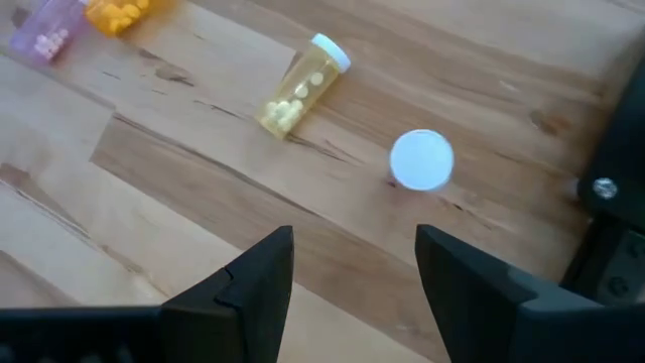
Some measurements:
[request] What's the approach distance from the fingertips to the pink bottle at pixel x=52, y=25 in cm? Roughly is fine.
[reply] 17 centimetres
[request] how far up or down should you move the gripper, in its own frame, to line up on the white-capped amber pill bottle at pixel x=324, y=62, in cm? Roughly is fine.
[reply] up 5 centimetres
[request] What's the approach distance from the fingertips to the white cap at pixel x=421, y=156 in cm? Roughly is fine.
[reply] 4 centimetres
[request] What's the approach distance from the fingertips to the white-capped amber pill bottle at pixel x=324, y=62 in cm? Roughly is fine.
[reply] 12 centimetres
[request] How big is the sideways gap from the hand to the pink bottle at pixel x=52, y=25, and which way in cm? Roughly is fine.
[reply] left 22 centimetres
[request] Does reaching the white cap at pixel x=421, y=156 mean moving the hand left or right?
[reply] right
